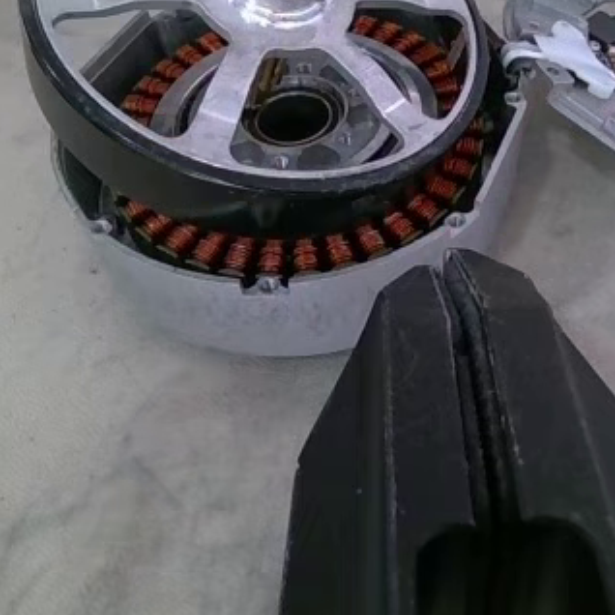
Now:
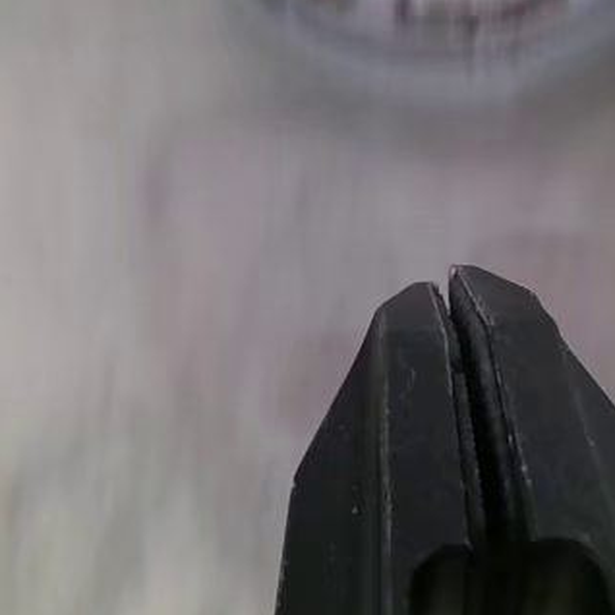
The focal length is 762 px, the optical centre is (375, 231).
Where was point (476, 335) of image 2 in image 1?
on the gripper
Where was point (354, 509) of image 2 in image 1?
on the gripper
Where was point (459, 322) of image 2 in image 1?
on the gripper
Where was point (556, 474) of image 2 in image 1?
on the gripper
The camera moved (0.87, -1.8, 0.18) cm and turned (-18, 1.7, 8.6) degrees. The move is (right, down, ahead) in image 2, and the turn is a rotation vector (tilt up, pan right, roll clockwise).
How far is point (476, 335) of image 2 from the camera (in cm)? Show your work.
Match in image 1: it moves with the camera, so can't triangulate
Depth by eye ≈ 7.6 cm
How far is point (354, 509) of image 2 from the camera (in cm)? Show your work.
Match in image 1: it moves with the camera, so can't triangulate
Depth by eye ≈ 6.1 cm
